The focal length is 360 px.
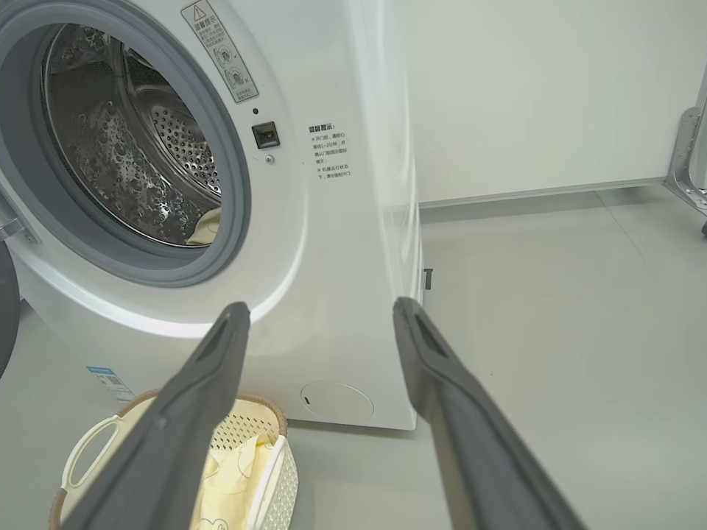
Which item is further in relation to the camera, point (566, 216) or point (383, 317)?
point (566, 216)

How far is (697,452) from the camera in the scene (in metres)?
0.455

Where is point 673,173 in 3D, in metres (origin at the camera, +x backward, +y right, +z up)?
(-0.822, 0.699, 0.201)

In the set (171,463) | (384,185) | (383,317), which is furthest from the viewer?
(383,317)

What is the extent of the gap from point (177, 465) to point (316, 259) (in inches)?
12.21

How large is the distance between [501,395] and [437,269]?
0.339m

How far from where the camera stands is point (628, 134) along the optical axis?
0.790 metres

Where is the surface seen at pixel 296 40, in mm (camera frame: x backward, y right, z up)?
(-259, -42, 166)

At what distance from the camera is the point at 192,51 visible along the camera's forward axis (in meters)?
0.294

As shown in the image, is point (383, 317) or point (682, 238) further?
point (682, 238)

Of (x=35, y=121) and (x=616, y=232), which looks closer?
(x=35, y=121)

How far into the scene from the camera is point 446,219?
1001mm

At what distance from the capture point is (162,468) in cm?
5.8

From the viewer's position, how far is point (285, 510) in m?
0.435

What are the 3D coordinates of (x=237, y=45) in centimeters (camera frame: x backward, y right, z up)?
(-28.3, -9.4, 18.0)

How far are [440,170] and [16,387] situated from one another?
3.681ft

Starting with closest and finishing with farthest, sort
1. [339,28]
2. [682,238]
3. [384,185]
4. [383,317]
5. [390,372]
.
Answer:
[339,28] → [384,185] → [383,317] → [390,372] → [682,238]

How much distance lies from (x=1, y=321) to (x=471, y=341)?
72.9 centimetres

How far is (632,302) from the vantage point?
671mm

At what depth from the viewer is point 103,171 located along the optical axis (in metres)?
0.527

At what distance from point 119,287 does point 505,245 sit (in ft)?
2.580

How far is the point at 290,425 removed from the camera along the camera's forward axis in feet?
1.936

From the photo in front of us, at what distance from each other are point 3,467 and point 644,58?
1.433 metres
